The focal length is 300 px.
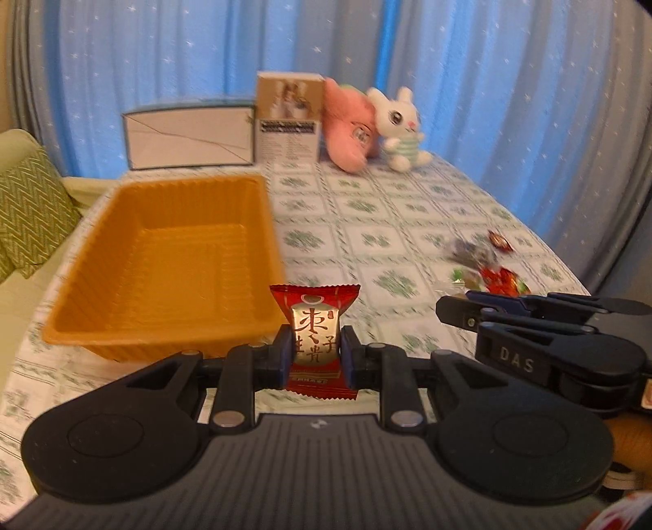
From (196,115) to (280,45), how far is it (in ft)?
1.33

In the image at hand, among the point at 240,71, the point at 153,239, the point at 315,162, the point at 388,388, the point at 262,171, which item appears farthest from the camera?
the point at 240,71

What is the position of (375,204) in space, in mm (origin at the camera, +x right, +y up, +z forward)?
(96, 89, 497)

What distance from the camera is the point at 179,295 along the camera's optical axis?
1.002 ft

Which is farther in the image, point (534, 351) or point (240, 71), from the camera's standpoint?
point (240, 71)

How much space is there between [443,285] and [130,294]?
37.4 centimetres

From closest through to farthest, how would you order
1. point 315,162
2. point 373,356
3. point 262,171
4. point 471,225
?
point 373,356, point 471,225, point 262,171, point 315,162

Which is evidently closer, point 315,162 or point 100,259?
point 100,259

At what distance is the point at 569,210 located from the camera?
2.928ft

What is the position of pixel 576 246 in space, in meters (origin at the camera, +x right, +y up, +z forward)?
(1.064, 0.047, 0.912)

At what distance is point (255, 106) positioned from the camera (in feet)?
1.73

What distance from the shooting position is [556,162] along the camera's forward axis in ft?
2.68

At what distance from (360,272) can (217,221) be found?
0.21m

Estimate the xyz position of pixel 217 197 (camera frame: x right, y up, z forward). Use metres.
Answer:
(-0.137, 0.083, 0.395)

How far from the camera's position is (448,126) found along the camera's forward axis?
32.47 inches

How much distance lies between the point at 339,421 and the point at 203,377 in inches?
1.93

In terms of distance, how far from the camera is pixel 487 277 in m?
0.36

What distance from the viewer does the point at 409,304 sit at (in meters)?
0.33

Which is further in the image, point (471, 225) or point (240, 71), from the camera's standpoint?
point (240, 71)

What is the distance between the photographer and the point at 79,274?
0.745 feet

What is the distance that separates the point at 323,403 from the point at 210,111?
0.53m

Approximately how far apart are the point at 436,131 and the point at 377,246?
24.67 inches

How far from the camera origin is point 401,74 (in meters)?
0.69
